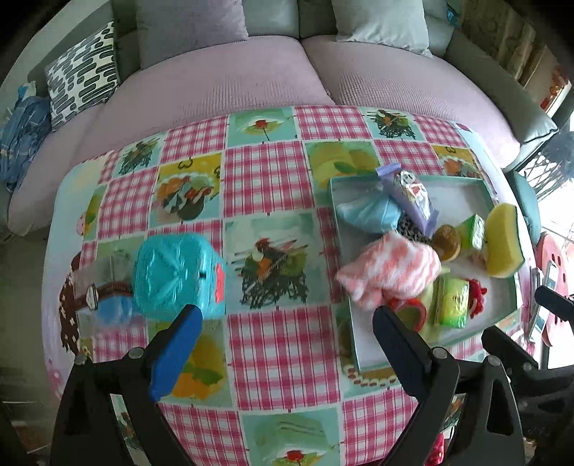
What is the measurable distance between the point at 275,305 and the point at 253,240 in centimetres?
8.4

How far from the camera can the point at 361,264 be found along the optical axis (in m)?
0.161

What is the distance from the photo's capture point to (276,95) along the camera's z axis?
0.376 metres

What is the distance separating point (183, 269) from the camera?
175 mm

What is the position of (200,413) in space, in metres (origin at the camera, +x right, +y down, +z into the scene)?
(-0.108, 0.210, 0.204)

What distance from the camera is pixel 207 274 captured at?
0.594ft

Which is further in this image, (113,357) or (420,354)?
(113,357)

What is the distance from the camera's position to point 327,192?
0.954 ft

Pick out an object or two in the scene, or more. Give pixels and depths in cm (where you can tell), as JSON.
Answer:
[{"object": "blue box", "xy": [179, 276], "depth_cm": 17.2}, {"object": "tray", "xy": [362, 358]}]

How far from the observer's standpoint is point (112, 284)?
0.645ft

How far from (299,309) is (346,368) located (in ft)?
0.303

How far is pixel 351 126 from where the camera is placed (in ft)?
1.084

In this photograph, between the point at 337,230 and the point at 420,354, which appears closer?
the point at 420,354

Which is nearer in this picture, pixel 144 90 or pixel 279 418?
pixel 279 418

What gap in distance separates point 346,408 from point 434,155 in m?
0.425

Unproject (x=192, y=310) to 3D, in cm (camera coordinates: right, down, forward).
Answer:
(-4.7, 3.3, 10.1)

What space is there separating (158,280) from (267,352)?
0.143 m

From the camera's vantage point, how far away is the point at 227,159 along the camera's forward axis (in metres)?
0.314
